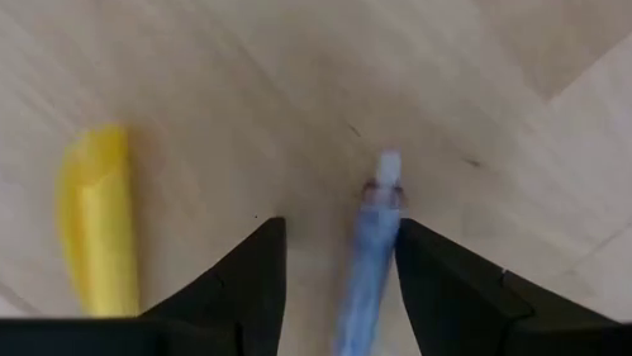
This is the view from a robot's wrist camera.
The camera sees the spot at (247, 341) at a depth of 63 mm.
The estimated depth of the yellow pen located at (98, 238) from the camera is 101 mm.
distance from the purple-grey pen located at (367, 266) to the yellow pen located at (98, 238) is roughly 70 mm
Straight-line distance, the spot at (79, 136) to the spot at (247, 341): 70 mm.
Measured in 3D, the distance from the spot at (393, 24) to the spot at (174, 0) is 51 mm.
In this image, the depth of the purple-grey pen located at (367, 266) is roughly 110 mm.
